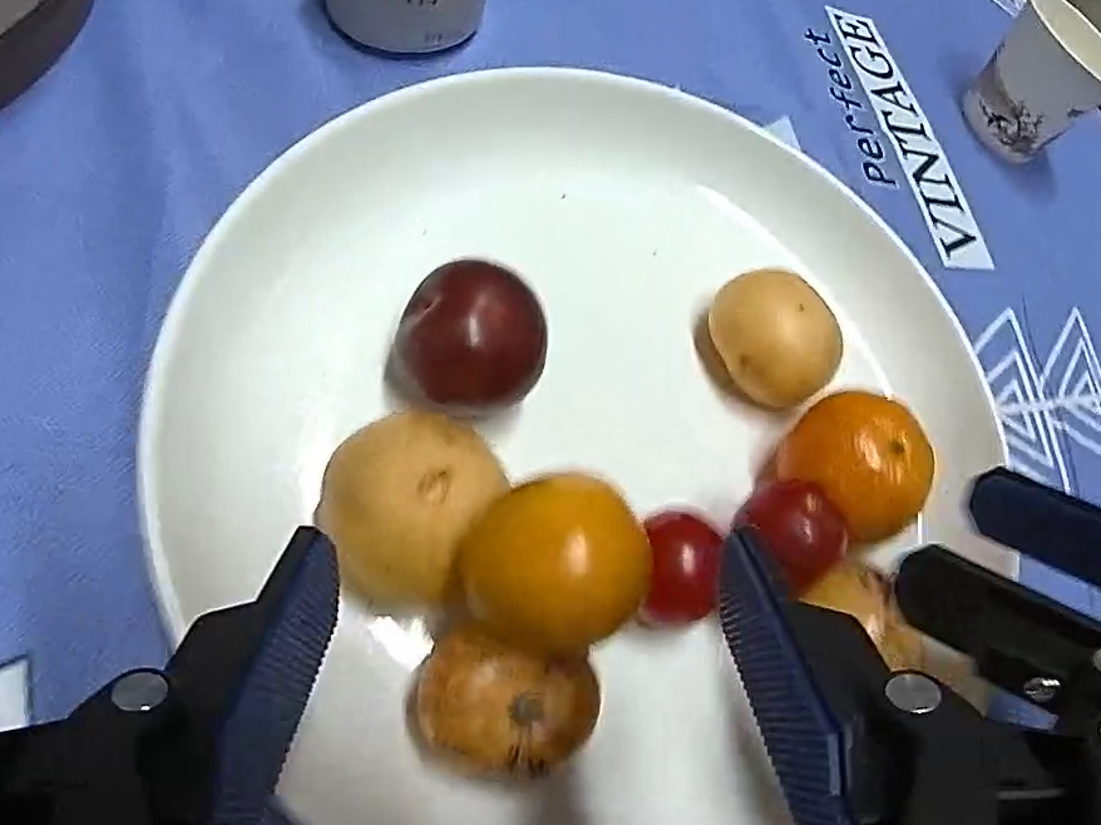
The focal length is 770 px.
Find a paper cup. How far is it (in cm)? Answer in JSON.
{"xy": [1052, 70], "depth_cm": 30.7}
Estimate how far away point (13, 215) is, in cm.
21.4
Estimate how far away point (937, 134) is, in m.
0.352
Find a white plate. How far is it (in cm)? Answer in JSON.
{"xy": [627, 201], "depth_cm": 26.1}
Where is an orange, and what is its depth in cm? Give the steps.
Position in the image: (558, 563)
Edges: (474, 619), (633, 513)
Apparent size = sqrt((633 - 474)^2 + (619 - 513)^2) = 191 px
Physical size ≈ 3.7 cm
Depth = focal length * physical size / apparent size = 770 * 3.7 / 191 = 14.9 cm
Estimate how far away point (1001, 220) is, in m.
0.334
